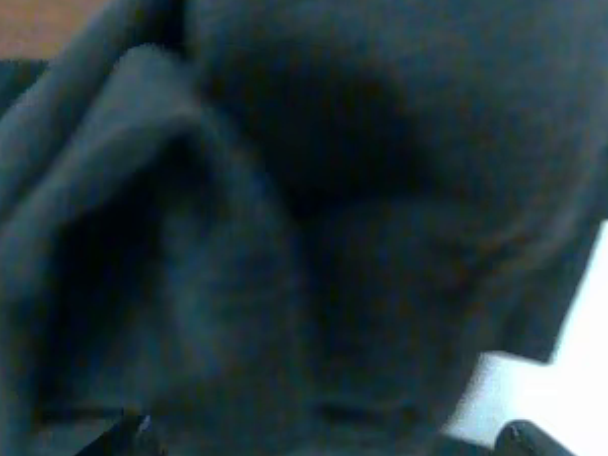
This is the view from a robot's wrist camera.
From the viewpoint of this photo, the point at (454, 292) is 11.4 cm away.
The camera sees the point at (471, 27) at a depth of 11.3 cm.
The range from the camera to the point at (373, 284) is 11.7 cm.
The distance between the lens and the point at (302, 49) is 11.9 cm.
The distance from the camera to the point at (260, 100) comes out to 12.2 cm.
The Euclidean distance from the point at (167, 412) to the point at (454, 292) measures 5.5 cm.
